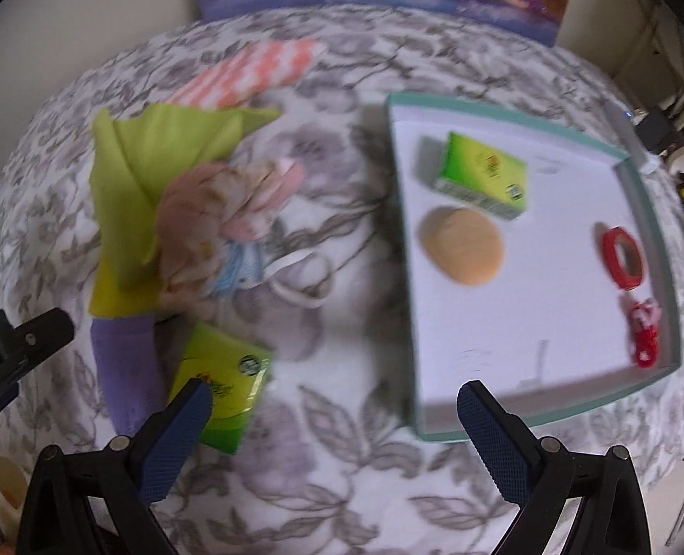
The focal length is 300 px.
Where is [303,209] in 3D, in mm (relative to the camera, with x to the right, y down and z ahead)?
(-25, -45, 191)

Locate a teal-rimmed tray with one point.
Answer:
(653, 225)

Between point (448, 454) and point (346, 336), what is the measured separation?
97 mm

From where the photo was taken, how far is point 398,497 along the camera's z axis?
13.7 cm

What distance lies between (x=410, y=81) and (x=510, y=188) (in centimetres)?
15.1

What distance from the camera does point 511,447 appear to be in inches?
2.46

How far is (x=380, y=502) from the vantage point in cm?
13.6

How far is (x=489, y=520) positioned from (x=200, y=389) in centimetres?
19.6

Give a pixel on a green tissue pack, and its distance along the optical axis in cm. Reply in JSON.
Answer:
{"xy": [226, 393], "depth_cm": 13.4}

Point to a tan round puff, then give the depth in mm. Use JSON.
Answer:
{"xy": [463, 247], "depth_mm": 164}

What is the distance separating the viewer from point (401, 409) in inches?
6.06

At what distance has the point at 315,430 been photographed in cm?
15.1

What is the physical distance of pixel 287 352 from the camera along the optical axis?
16.4 cm

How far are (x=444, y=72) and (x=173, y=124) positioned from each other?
26.1cm

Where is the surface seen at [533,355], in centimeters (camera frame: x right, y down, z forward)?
(12.6, 4.9, 15.9)

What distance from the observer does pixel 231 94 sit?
0.135 meters

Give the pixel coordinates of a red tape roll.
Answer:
(621, 256)

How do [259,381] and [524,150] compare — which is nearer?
[259,381]

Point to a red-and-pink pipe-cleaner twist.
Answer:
[643,335]

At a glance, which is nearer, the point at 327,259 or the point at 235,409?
the point at 235,409

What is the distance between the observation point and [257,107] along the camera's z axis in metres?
0.223

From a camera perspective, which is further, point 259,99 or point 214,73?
point 259,99
